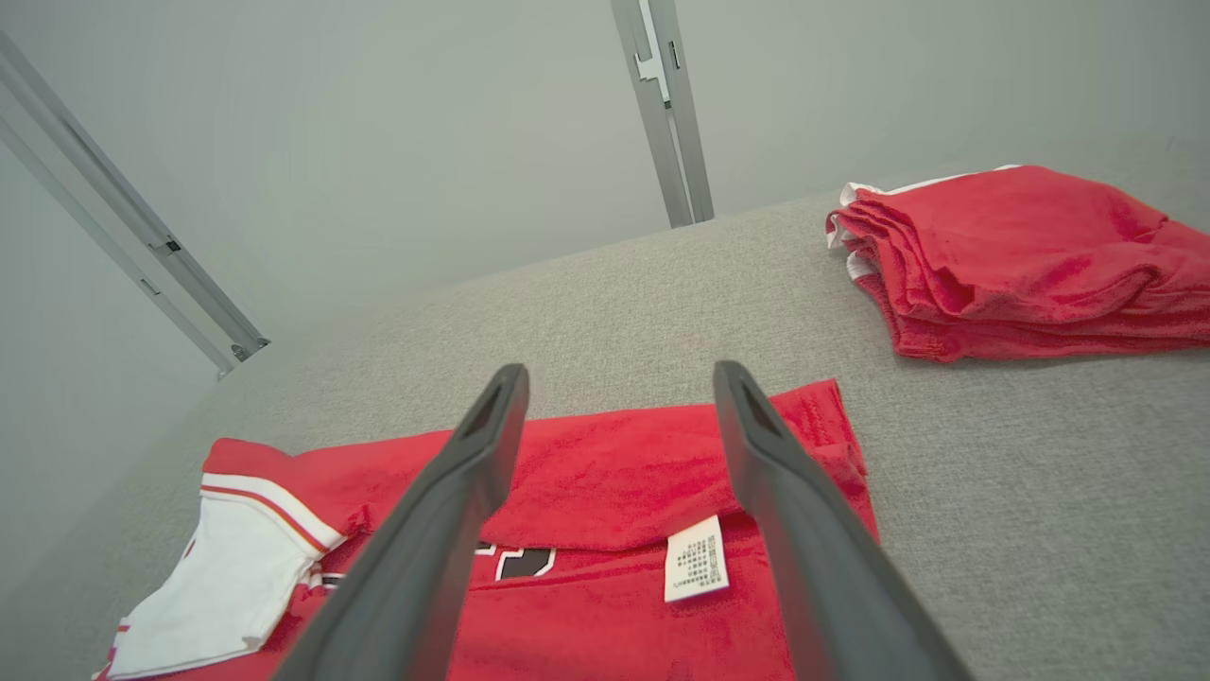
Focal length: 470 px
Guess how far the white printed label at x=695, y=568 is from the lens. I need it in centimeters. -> 17.9
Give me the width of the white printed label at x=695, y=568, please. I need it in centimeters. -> 2.4
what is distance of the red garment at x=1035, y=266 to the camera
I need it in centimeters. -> 20.4
